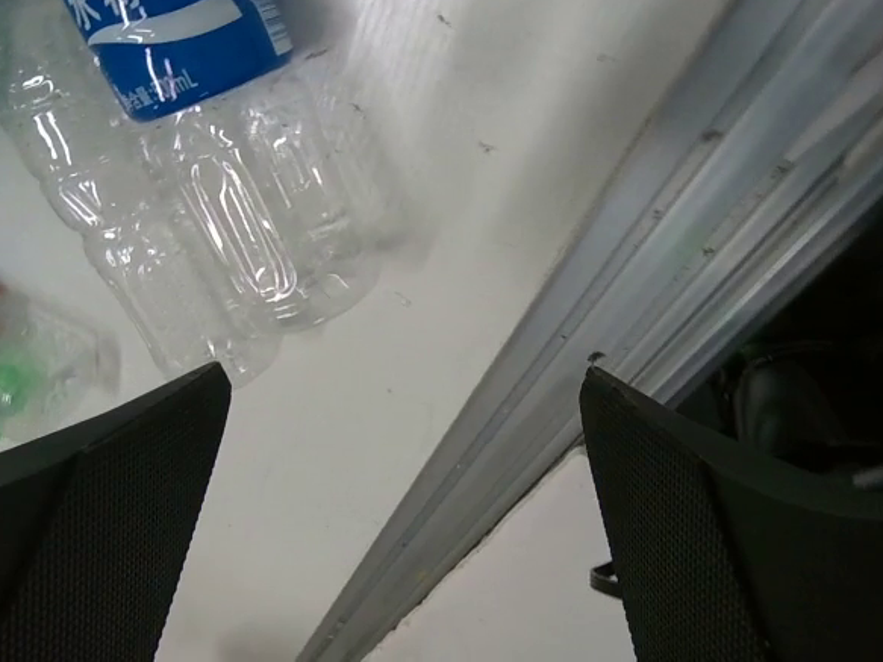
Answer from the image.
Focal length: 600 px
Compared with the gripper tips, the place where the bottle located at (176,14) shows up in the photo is higher.
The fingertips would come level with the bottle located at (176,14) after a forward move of 0.104 m.
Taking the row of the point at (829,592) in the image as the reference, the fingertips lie above it.
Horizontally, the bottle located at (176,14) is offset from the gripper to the left.
